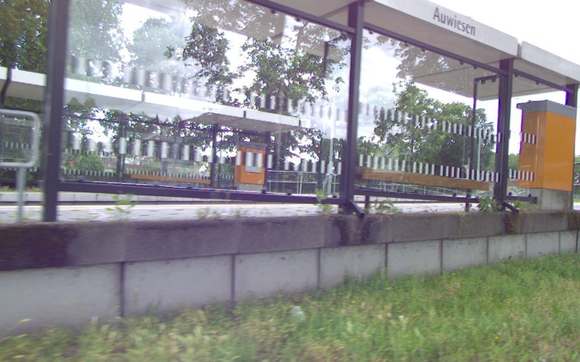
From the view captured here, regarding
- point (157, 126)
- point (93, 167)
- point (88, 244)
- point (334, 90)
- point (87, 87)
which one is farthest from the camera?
point (157, 126)

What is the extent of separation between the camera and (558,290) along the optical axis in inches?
234

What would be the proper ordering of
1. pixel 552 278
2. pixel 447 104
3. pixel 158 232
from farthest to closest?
pixel 447 104 → pixel 552 278 → pixel 158 232

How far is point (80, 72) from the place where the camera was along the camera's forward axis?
149 inches

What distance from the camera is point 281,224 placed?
197 inches

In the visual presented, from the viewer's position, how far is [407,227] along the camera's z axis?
6396mm

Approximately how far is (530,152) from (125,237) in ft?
25.4

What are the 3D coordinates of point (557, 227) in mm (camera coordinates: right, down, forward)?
(5051, 848, 9250)

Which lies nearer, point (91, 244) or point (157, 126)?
point (91, 244)

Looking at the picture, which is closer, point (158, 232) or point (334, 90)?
point (158, 232)

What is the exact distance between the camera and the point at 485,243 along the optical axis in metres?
7.74

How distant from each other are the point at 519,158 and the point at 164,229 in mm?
7379

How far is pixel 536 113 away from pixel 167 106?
10.2 m

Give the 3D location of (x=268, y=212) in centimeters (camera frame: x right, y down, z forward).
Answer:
(-28, 37, 564)

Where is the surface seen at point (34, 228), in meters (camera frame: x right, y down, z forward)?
(-2.08, 0.37, 3.46)

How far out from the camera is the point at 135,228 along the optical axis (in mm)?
4010

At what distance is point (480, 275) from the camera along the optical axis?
646 cm

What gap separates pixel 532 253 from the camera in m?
8.26

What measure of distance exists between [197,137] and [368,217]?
34749 mm

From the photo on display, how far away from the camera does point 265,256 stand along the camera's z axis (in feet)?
16.5

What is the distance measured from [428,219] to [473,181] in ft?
5.27

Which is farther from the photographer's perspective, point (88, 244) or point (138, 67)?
point (138, 67)

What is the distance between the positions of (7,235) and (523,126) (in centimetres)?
877
